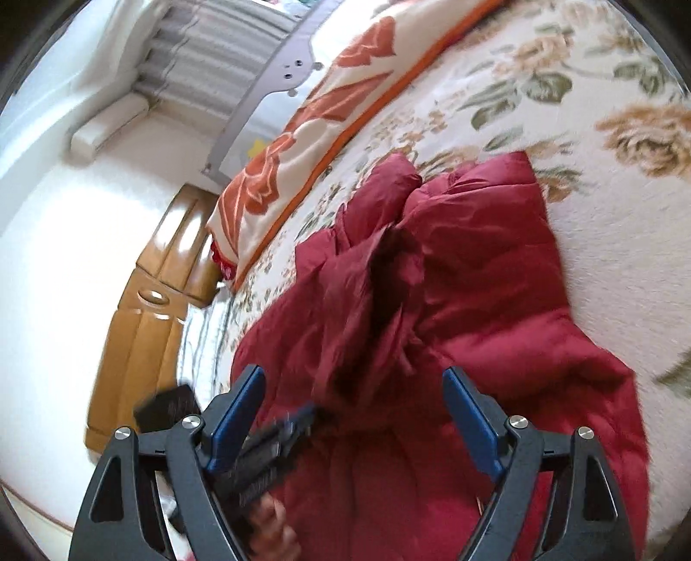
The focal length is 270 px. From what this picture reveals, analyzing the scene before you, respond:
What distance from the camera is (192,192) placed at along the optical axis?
1.425 metres

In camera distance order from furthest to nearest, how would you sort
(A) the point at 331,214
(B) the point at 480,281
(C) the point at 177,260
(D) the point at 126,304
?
(C) the point at 177,260, (D) the point at 126,304, (A) the point at 331,214, (B) the point at 480,281

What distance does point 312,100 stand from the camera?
0.704m

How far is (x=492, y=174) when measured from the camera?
159mm

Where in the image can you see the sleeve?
(385, 276)

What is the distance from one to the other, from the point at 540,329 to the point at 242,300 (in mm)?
881

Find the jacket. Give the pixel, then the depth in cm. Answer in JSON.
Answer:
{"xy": [497, 302], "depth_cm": 15.2}

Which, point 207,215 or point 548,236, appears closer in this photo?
point 548,236

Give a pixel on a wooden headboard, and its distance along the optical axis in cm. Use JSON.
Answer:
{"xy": [151, 324], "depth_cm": 100.8}

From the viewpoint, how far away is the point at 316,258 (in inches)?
15.08

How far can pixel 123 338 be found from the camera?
88.4 cm

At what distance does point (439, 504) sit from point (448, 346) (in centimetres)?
11.1

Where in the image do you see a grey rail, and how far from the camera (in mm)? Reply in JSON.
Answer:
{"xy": [281, 74], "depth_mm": 925}

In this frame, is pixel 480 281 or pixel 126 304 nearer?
pixel 480 281

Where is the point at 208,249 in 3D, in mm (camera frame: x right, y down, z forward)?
(-808, -256, 1347)

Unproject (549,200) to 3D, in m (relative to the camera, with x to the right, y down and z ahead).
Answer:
(0.173, -0.083, 0.175)

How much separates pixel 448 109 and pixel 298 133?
1.778ft

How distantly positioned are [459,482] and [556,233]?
0.644 feet

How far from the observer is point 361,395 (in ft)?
0.551

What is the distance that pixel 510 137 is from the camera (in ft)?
0.737

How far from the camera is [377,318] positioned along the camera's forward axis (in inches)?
6.78
